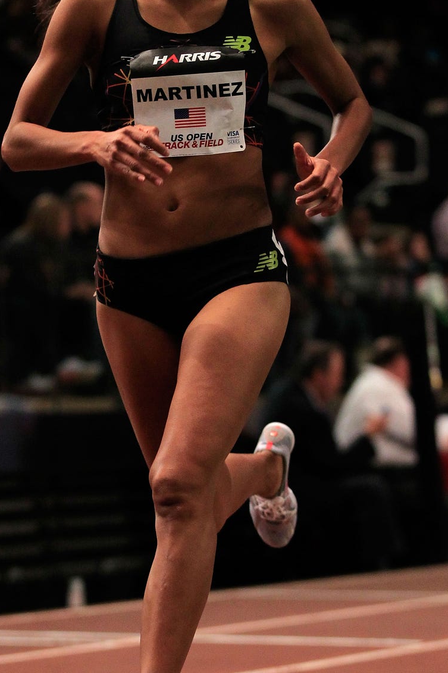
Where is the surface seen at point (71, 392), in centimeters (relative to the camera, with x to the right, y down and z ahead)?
(-85, 31, 1849)

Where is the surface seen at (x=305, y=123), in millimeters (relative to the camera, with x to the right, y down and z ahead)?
(723, -1887, 29572)

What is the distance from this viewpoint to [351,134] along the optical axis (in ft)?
25.4

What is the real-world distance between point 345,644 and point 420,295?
9882mm

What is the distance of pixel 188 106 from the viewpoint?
716 cm

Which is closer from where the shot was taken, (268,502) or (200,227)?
(200,227)

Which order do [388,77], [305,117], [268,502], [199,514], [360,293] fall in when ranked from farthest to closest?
[388,77], [305,117], [360,293], [268,502], [199,514]

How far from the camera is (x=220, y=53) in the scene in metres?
7.22

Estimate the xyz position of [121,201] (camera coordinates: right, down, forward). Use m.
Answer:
(-0.23, -0.30, 7.30)

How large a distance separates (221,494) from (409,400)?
1293cm

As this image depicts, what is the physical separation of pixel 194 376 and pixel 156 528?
345 mm

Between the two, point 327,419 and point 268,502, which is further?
point 327,419

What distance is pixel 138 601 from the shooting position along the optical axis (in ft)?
56.8

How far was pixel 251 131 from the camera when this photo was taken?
24.3ft

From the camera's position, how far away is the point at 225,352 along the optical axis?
23.0 feet

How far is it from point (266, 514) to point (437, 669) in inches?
105

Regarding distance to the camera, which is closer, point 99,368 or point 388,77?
point 99,368

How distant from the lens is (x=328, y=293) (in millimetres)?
21446

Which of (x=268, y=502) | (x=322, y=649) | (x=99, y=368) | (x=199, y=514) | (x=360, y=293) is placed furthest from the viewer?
(x=360, y=293)

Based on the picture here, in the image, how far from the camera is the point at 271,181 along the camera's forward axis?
23.8 meters

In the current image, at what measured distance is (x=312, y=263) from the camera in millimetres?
21724

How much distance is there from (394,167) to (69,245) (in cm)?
1353

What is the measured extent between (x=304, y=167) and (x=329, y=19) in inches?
1256
